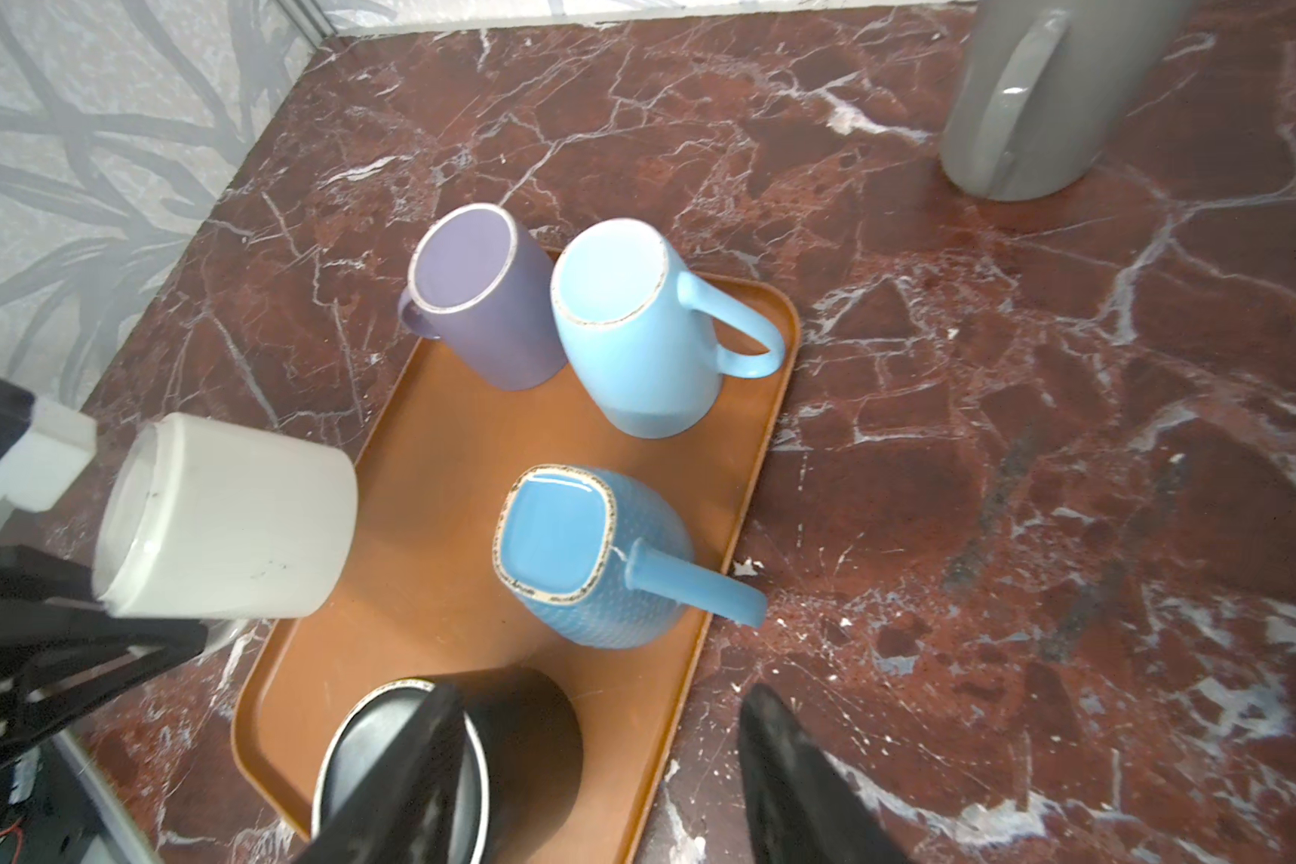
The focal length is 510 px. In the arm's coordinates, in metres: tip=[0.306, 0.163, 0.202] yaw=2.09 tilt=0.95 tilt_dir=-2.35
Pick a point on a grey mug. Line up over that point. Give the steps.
Grey mug: pixel (1077, 23)
Going straight down, the gripper lands at: (721, 680)
Gap right in the picture ≈ 0.181 m
Gap up in the picture ≈ 0.228 m
Picture right, in the arm's axes = (cos(yaw), sin(yaw)) = (cos(2.09), sin(2.09)) = (-0.496, 0.868)
Picture up, in the arm's axes = (-sin(yaw), cos(yaw)) = (-0.868, -0.496)
Move = gap right × picture right + gap up × picture up = 0.181 × (-0.496, 0.868) + 0.228 × (-0.868, -0.496) = (-0.288, 0.044) m
New position = tip + move = (0.306, 0.163) + (-0.288, 0.044) = (0.018, 0.207) m
Length of the move = √((-0.288)² + 0.044²) = 0.291 m
Lined up already (within 0.02 m)? 0.291 ≥ 0.02, so no
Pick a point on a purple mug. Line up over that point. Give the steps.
Purple mug: pixel (474, 302)
Going straight down, the gripper lands at: (721, 680)
Gap right in the picture ≈ -0.104 m
Gap up in the picture ≈ 0.178 m
Picture right, in the arm's axes = (cos(yaw), sin(yaw)) = (cos(2.09), sin(2.09)) = (-0.496, 0.868)
Picture up, in the arm's axes = (-sin(yaw), cos(yaw)) = (-0.868, -0.496)
Move = gap right × picture right + gap up × picture up = -0.104 × (-0.496, 0.868) + 0.178 × (-0.868, -0.496) = (-0.103, -0.179) m
New position = tip + move = (0.306, 0.163) + (-0.103, -0.179) = (0.203, -0.016) m
Length of the move = √((-0.103)² + (-0.179)²) = 0.207 m
Lined up already (within 0.02 m)? 0.207 ≥ 0.02, so no
